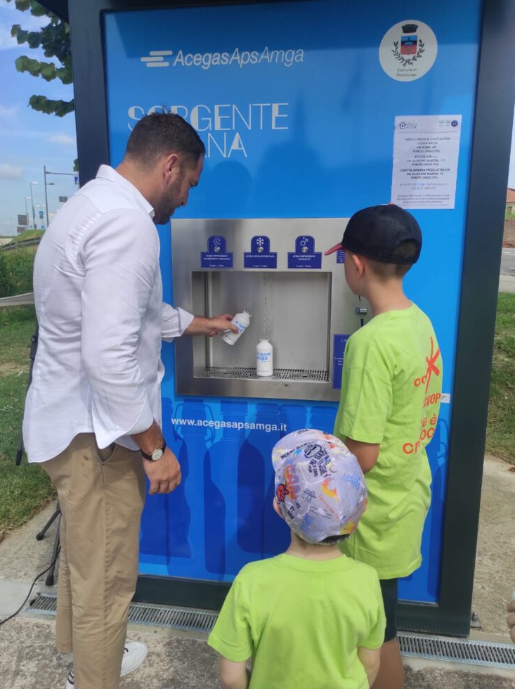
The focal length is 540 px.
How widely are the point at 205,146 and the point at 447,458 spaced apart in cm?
161

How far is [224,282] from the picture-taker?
2332mm

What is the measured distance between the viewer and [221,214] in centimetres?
220

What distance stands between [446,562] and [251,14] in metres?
2.35

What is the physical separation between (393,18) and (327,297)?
105 centimetres

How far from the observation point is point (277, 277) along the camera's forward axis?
2.26 metres

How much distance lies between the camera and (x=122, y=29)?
2.15 metres

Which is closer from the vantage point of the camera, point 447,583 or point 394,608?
point 394,608

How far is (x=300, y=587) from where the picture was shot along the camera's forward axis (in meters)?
1.19

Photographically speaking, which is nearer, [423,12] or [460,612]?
[423,12]

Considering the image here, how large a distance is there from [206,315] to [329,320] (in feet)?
1.79

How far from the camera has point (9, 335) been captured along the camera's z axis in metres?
9.31

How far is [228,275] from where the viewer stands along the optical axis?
2.31m

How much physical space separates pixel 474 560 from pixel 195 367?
1439 millimetres

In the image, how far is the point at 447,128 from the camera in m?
2.01

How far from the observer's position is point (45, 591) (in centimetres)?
269

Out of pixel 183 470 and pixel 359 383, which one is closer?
pixel 359 383

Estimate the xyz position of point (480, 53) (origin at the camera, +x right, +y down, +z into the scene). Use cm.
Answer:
(80, -104, 193)

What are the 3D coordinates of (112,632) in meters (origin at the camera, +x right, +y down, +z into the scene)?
(-0.49, 0.97, 1.83)

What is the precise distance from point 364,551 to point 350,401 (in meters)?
0.49

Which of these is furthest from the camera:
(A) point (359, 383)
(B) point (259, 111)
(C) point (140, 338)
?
(B) point (259, 111)

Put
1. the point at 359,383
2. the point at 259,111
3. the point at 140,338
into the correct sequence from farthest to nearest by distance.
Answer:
the point at 259,111, the point at 140,338, the point at 359,383

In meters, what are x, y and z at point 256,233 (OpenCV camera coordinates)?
(-0.01, -0.44, 2.14)
